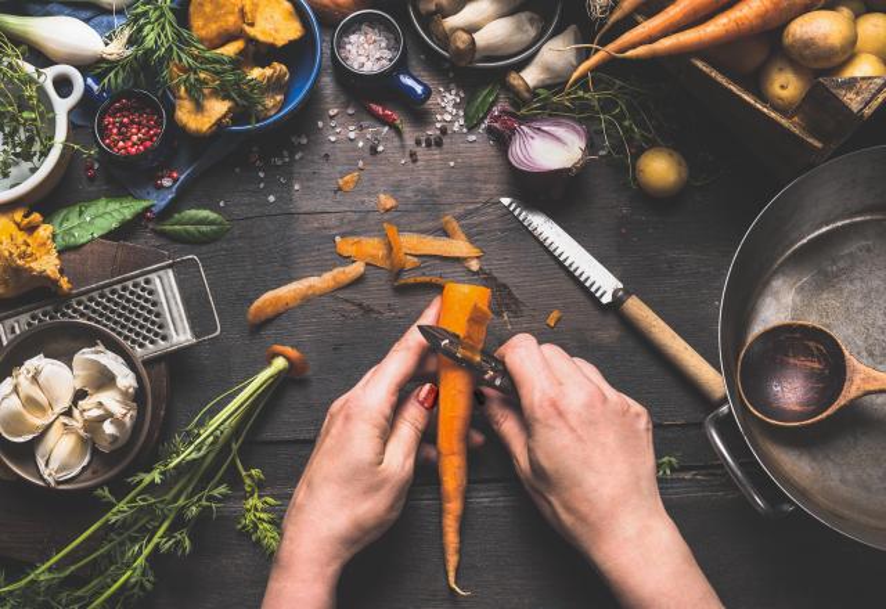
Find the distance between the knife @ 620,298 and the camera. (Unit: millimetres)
889mm.
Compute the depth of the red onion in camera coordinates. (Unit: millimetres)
884mm.
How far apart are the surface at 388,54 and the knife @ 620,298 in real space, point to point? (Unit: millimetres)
254mm.
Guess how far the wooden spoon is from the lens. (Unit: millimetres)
847mm.
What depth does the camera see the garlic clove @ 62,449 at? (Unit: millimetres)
841mm.
